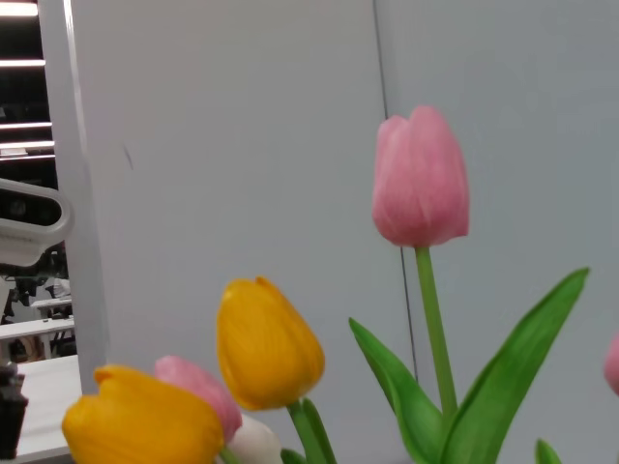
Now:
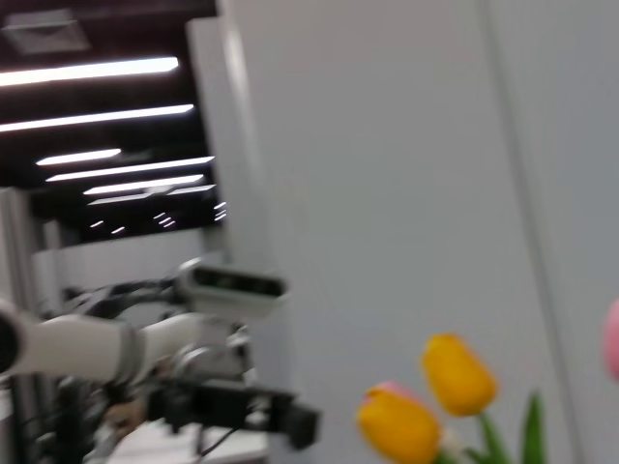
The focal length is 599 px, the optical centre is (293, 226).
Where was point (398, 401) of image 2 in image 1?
[147, 389]
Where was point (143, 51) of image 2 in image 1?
out of view
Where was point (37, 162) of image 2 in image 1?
out of view
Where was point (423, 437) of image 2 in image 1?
[182, 452]
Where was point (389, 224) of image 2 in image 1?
[238, 178]
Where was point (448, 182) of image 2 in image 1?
[308, 134]
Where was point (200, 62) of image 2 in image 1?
out of view
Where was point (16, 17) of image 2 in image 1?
out of view
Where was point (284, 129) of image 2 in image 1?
[113, 48]
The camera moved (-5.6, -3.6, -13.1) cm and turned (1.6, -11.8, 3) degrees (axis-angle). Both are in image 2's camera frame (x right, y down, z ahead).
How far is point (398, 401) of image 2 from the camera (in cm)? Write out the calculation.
Match in image 1: (147, 389)
Lens distortion: small
Without the rotation = (147, 389) rotated by (-1.6, 11.8, -3) degrees = (281, 407)
Disparity in x = 281 - 398 = -117 px
Pixels from centre = 281 - 293 = -12 px
Depth = (focal length * move right - pixels from centre * move ahead) / disparity = (599 * (-5.6) - (-12) * (-13.1)) / (-117) = (-3354.4 - 157.2) / (-117) = -3511.6 / (-117) = 30.0 cm
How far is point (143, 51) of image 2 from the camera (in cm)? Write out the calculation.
Match in image 1: out of view, so can't triangulate
Estimated depth ≈ 515.7 cm
